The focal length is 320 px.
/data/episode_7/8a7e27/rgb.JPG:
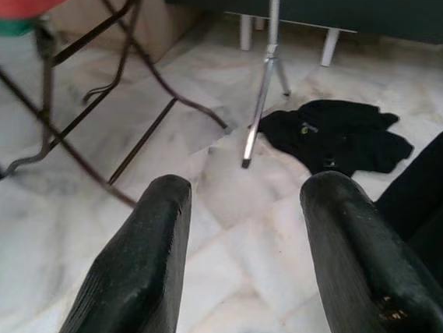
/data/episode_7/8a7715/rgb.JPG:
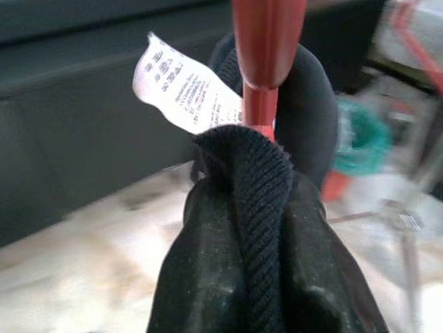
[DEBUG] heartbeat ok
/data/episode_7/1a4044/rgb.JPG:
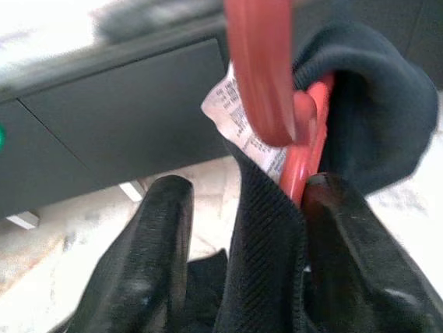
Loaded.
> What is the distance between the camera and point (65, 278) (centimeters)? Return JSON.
{"estimate_cm": 89.8}
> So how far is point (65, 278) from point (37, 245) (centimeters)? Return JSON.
{"estimate_cm": 16.7}
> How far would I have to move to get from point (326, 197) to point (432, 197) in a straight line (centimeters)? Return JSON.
{"estimate_cm": 91.6}
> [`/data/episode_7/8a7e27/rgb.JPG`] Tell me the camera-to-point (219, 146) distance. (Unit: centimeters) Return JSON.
{"estimate_cm": 107.6}
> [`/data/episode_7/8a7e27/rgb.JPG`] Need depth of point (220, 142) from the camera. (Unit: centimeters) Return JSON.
{"estimate_cm": 109.0}
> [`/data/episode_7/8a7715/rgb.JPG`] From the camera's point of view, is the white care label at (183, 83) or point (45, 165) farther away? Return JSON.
{"estimate": "point (45, 165)"}
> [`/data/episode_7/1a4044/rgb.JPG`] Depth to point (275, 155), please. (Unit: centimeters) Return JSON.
{"estimate_cm": 8.6}
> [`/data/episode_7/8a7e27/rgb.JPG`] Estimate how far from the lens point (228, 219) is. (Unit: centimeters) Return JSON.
{"estimate_cm": 89.0}
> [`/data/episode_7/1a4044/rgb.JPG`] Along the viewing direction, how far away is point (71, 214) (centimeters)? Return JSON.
{"estimate_cm": 101.2}
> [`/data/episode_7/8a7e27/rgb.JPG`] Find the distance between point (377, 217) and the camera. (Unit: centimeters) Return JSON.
{"estimate_cm": 7.0}
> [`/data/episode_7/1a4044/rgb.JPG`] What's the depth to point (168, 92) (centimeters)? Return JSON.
{"estimate_cm": 56.4}
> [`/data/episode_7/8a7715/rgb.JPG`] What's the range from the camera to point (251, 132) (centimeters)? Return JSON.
{"estimate_cm": 7.0}
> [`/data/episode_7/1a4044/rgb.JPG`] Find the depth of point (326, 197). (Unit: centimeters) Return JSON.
{"estimate_cm": 7.8}
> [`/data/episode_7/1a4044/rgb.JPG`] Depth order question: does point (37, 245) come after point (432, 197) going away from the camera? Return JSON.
{"estimate": true}
